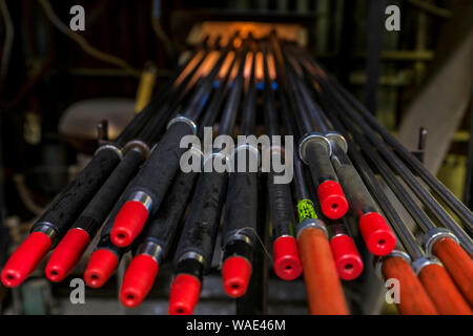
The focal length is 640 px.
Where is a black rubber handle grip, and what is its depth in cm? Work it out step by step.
Position in the image: (204, 217)
Edges: (177, 263), (216, 172)
Size in the image = √((216 - 177)² + (263 - 172)²) = 99 px
Actual size ≈ 10.4 cm
Distance from the camera = focal length × actual size / size in the image = 640 × 10.4 / 99 = 67.2 cm
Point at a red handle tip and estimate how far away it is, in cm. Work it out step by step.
Position in the image: (138, 280)
Edges: (126, 306), (148, 255)
Size in the image = √((148 - 126)² + (306 - 255)²) = 56 px
Actual size ≈ 5.2 cm
Distance from the camera = focal length × actual size / size in the image = 640 × 5.2 / 56 = 59.4 cm
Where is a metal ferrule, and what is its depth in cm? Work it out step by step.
Position in the image: (435, 237)
Edges: (423, 243), (451, 232)
Size in the image = √((451 - 423)² + (243 - 232)²) = 30 px
Actual size ≈ 3.2 cm
Distance from the camera = focal length × actual size / size in the image = 640 × 3.2 / 30 = 68.3 cm
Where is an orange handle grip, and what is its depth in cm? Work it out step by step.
Position in the image: (321, 274)
Edges: (308, 228), (331, 314)
Size in the image = √((331 - 308)² + (314 - 228)²) = 89 px
Actual size ≈ 8.0 cm
Distance from the camera = focal length × actual size / size in the image = 640 × 8.0 / 89 = 57.5 cm
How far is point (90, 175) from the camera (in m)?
0.78
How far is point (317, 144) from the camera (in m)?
0.77
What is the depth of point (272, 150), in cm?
82.3
